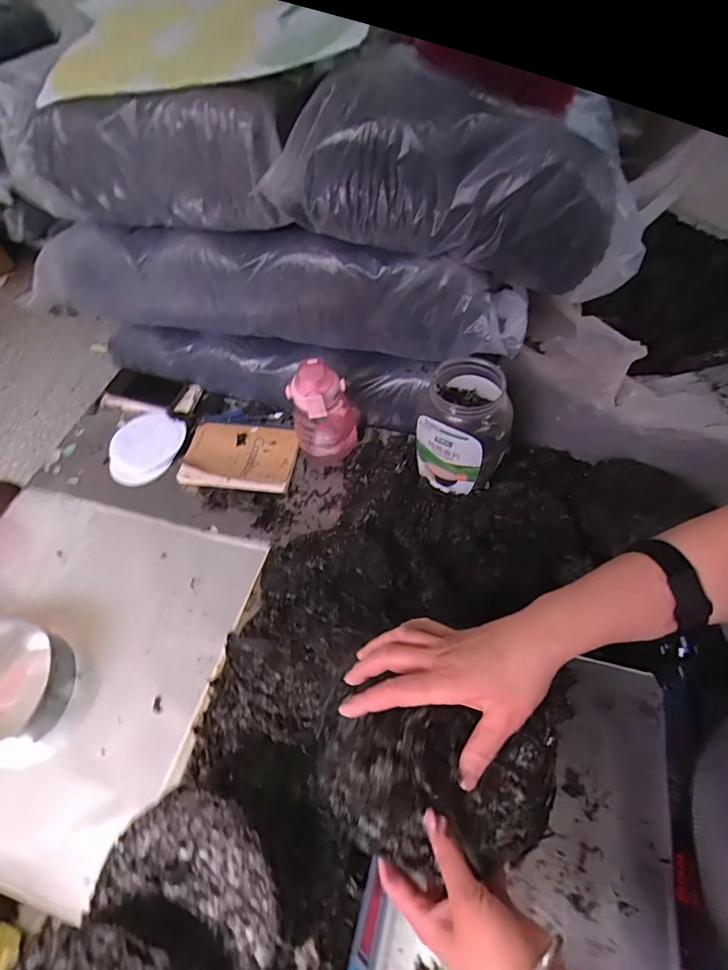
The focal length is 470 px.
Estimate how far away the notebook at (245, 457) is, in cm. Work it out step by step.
Edge pixels: (185, 453), (295, 463)
Physical size ≈ 21.3 cm
Size in pixels = √((295 - 185)² + (463 - 453)²) = 110 px
Distance from the camera = focal length × physical size / size in pixels = 470 × 21.3 / 110 = 91.0 cm
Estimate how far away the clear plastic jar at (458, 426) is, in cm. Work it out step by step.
Edge pixels: (465, 358), (465, 494)
Physical size ≈ 22.3 cm
Size in pixels = 494 - 358 = 136 px
Distance from the camera = focal length × physical size / size in pixels = 470 × 22.3 / 136 = 77.1 cm
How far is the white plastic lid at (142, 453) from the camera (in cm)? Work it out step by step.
Edge pixels: (109, 444), (183, 444)
Physical size ≈ 14.7 cm
Size in pixels = 183 - 109 = 74 px
Distance from the camera = focal length × physical size / size in pixels = 470 × 14.7 / 74 = 93.4 cm
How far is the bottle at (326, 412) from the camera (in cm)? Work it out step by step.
Edge pixels: (308, 359), (338, 464)
Physical size ≈ 19.5 cm
Size in pixels = √((338 - 308)² + (464 - 359)²) = 109 px
Distance from the camera = focal length × physical size / size in pixels = 470 × 19.5 / 109 = 84.1 cm
